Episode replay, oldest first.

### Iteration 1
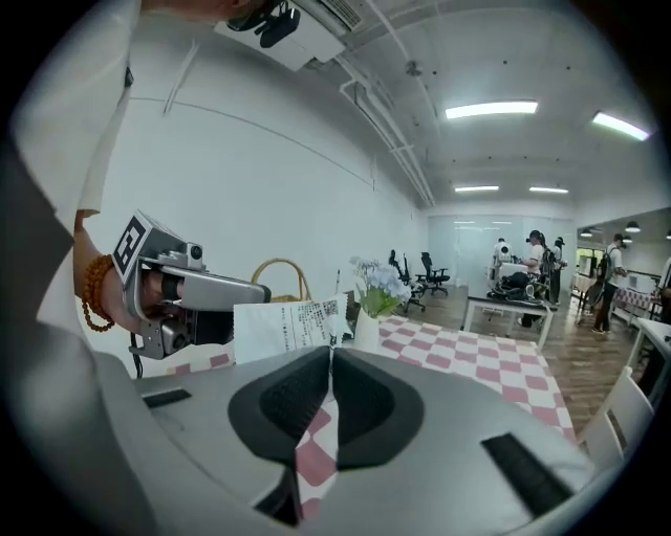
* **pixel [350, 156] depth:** 1.79 meters
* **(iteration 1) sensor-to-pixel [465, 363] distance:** 0.38 meters
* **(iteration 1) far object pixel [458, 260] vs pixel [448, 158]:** pixel [458, 260]

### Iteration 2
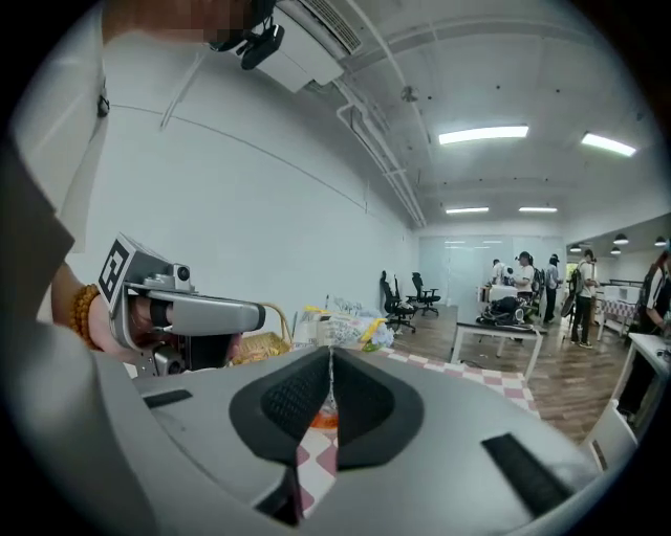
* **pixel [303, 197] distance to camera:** 1.44 meters
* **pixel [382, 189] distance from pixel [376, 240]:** 1.16 meters
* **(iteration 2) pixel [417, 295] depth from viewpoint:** 3.54 meters

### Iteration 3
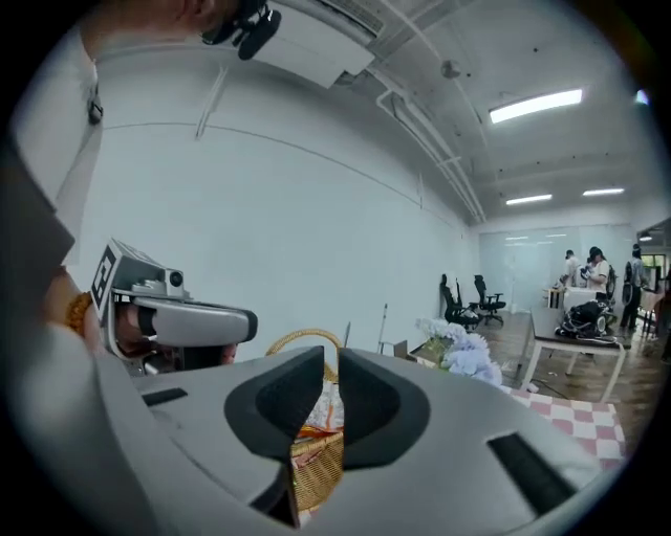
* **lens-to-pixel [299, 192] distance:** 1.06 meters
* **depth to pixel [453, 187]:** 2.17 meters
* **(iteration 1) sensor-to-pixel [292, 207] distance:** 1.27 meters
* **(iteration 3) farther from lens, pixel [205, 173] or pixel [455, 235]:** pixel [455, 235]
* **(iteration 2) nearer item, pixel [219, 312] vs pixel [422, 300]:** pixel [219, 312]
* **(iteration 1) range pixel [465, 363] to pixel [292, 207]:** 1.45 meters
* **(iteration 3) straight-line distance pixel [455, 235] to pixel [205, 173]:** 3.97 meters
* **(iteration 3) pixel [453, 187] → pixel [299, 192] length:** 2.72 meters
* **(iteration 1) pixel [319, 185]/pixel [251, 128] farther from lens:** pixel [319, 185]
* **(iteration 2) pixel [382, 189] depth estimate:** 2.90 meters
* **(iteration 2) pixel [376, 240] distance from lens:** 2.66 meters
